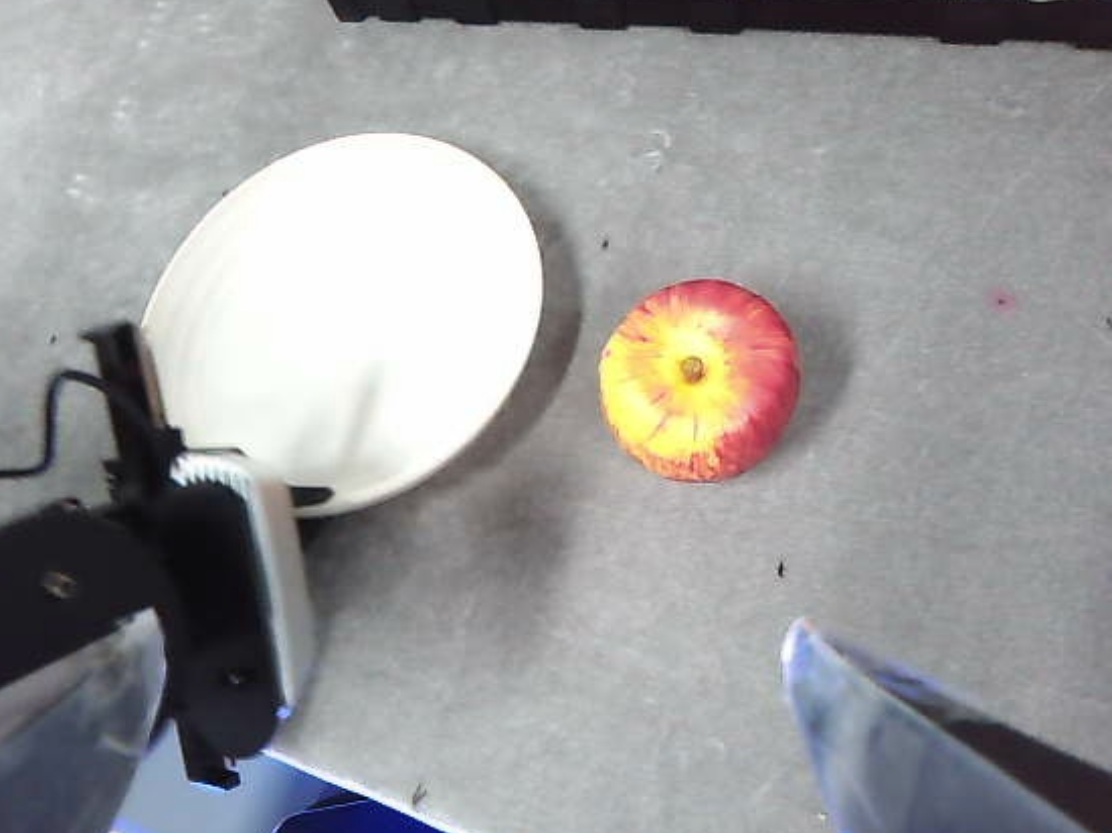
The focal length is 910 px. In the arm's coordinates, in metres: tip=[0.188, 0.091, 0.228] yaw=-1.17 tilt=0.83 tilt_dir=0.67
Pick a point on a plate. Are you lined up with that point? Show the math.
Plate: at (340, 320)
Going straight down, the gripper lands at: (645, 783)
Gap right in the picture: about -0.132 m
Gap up in the picture: about 0.214 m
Picture right, in the arm's axes = (cos(yaw), sin(yaw)) = (cos(-1.17), sin(-1.17)) = (0.390, -0.921)
Picture up, in the arm's axes = (-sin(yaw), cos(yaw)) = (0.921, 0.390)
Move = gap right * picture right + gap up * picture up = -0.132 * (0.390, -0.921) + 0.214 * (0.921, 0.390) = (0.146, 0.205) m
Goal = tip + move = (0.188, 0.091) + (0.146, 0.205) = (0.334, 0.296) m
Distance to move = sqrt(0.146^2 + 0.205^2) = 0.252 m
Lined up (within 0.02 m)? 0.252 >= 0.02, so no
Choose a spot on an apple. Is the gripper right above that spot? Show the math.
Apple: at (700, 377)
Going straight down, the gripper lands at: (645, 783)
Gap right in the picture: about 0.034 m
Gap up in the picture: about 0.127 m
Picture right, in the arm's axes = (cos(yaw), sin(yaw)) = (cos(-1.17), sin(-1.17)) = (0.390, -0.921)
Picture up, in the arm's axes = (-sin(yaw), cos(yaw)) = (0.921, 0.390)
Move = gap right * picture right + gap up * picture up = 0.034 * (0.390, -0.921) + 0.127 * (0.921, 0.390) = (0.130, 0.018) m
Goal = tip + move = (0.188, 0.091) + (0.130, 0.018) = (0.318, 0.109) m
Distance to move = sqrt(0.130^2 + 0.018^2) = 0.131 m
Lined up (within 0.02 m)? 0.131 >= 0.02, so no
